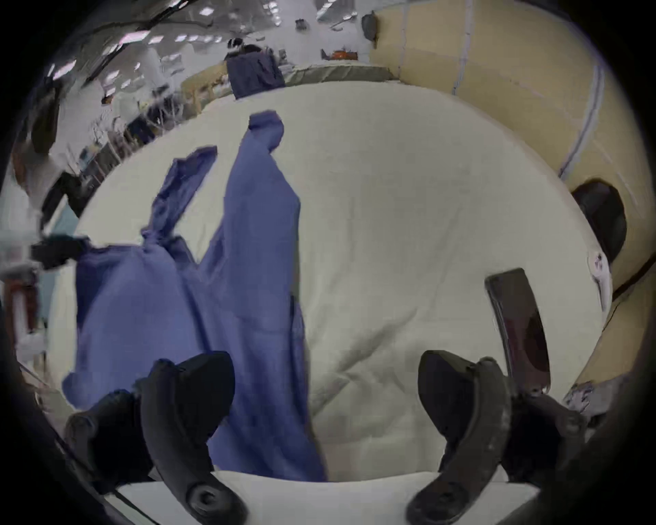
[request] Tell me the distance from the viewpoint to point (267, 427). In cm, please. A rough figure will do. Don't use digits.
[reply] eleven centimetres
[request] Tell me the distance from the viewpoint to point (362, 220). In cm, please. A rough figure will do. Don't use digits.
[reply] twenty-one centimetres
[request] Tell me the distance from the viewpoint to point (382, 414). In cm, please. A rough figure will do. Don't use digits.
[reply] twelve centimetres
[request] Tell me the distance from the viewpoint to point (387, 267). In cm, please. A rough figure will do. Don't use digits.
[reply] eighteen centimetres
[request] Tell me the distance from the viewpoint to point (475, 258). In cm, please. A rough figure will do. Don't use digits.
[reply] eighteen centimetres
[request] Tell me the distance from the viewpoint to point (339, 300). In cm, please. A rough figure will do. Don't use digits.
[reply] sixteen centimetres
